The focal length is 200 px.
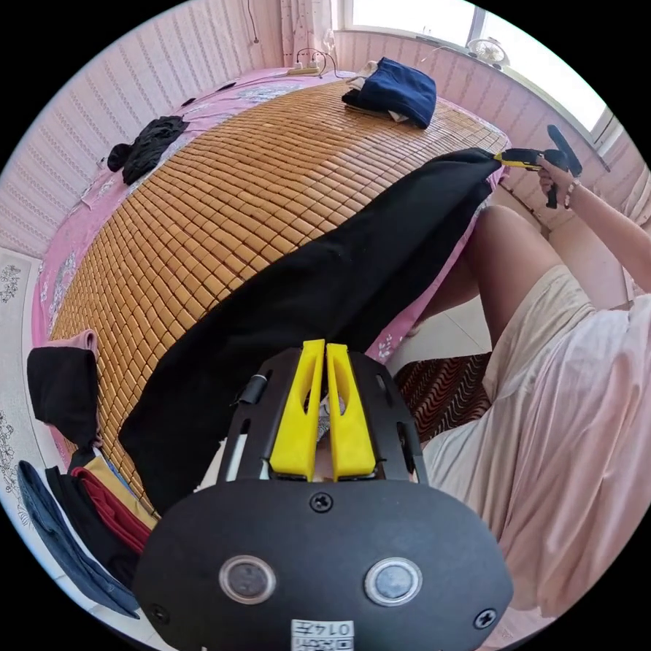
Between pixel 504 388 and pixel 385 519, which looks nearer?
pixel 385 519

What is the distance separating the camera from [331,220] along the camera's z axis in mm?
356

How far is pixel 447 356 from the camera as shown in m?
0.844

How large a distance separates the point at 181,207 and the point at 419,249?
55.3 centimetres

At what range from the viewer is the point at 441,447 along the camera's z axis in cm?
23.1

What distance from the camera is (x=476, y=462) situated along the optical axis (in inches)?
7.00

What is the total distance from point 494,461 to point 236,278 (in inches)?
18.13

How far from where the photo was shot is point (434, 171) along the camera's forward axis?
38.5 centimetres

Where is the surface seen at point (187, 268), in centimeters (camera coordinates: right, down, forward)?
(-26.7, -11.4, 34.2)

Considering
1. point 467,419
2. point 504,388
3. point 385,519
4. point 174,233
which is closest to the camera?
point 385,519

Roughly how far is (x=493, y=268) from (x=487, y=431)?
1.053 feet

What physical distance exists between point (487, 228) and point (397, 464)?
0.528 m

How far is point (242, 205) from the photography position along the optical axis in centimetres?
38.0

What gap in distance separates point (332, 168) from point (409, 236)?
25.2 cm

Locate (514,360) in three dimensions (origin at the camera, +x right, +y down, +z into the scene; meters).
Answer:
(0.295, 0.048, 0.235)

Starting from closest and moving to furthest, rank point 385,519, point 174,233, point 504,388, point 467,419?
1. point 385,519
2. point 504,388
3. point 467,419
4. point 174,233

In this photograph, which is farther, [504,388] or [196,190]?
[196,190]

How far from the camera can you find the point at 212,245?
353mm

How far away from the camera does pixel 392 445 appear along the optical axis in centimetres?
6.3

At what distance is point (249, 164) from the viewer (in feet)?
1.388

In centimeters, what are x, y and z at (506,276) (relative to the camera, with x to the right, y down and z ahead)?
(34.3, -10.1, 29.3)

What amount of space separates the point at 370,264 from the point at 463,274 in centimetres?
34.0

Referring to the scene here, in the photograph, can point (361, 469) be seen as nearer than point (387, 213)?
Yes
